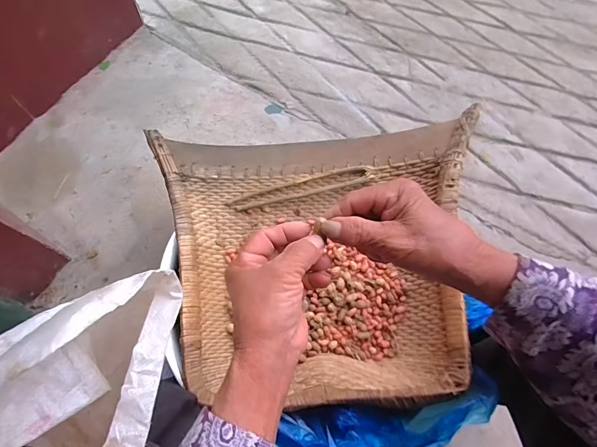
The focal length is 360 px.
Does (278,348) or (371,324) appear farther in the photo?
(371,324)

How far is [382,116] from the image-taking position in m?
0.944

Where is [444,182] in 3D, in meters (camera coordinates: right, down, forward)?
(0.221, -0.063, 0.583)

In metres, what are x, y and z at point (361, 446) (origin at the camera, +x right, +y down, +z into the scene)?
(0.079, 0.288, 0.479)

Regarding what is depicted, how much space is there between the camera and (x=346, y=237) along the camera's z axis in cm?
29.3

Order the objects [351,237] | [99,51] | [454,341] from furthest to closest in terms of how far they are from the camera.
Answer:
[99,51] > [454,341] > [351,237]

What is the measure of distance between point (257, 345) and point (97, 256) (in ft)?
2.009

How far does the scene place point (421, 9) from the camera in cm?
124.6

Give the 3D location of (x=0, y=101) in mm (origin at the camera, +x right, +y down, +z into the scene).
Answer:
(-654, -270, 743)

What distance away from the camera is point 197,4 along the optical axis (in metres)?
1.076

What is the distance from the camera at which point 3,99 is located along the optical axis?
2.447 ft

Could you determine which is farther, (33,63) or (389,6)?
(389,6)

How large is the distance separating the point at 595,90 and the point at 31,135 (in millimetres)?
1517

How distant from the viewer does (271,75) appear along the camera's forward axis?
964 mm

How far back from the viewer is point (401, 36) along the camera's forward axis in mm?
1140

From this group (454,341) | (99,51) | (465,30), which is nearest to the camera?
(454,341)

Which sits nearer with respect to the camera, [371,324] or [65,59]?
[371,324]

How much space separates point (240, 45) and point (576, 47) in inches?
41.10

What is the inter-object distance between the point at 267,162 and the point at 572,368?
50.2cm

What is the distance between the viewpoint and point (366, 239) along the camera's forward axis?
28.5 cm

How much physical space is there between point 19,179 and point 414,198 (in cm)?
88.4

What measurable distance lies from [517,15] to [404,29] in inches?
16.72

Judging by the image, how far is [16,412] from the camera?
0.851ft
